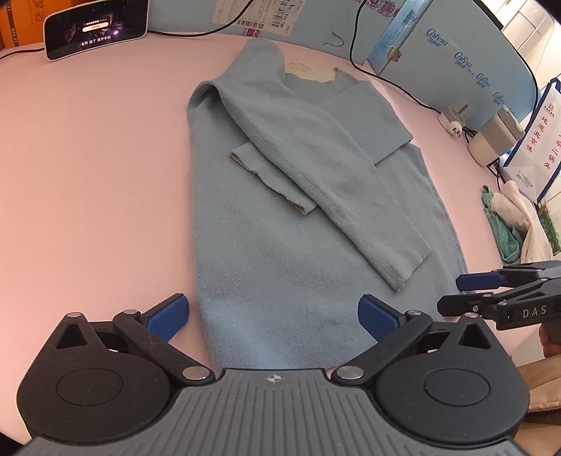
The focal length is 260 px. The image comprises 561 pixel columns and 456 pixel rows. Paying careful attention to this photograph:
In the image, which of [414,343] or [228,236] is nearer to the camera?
[414,343]

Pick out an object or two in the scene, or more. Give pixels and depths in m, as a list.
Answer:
- pink table (88, 175): 0.159 m

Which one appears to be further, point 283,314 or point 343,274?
point 343,274

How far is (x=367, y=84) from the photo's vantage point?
341mm

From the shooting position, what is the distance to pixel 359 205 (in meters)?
0.217

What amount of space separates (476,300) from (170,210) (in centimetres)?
24.3

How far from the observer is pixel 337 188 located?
21.4cm

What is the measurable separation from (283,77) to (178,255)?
232 millimetres

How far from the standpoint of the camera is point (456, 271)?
24.2cm

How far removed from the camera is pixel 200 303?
14.3cm

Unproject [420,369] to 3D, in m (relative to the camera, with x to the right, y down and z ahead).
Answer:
(0.040, 0.037, 0.056)

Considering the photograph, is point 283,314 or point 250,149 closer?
point 283,314

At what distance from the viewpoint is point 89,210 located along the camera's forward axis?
0.150 m

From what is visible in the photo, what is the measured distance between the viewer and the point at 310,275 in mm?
179

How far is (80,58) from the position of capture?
208mm

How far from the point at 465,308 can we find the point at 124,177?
0.289m

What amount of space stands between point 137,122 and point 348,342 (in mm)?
245

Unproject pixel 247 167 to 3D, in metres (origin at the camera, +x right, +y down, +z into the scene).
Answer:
(-0.020, -0.051, 0.199)
